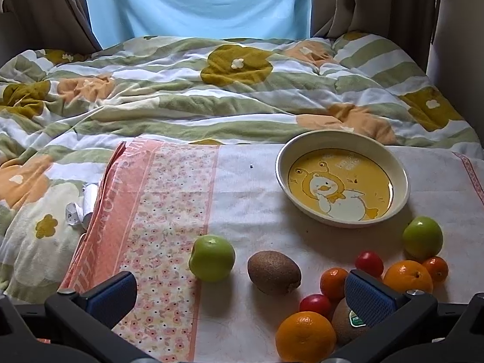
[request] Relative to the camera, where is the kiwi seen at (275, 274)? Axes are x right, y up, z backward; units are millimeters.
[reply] 37, -77, -336
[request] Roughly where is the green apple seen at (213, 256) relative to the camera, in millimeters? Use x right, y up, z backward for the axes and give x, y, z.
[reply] -30, -60, -352
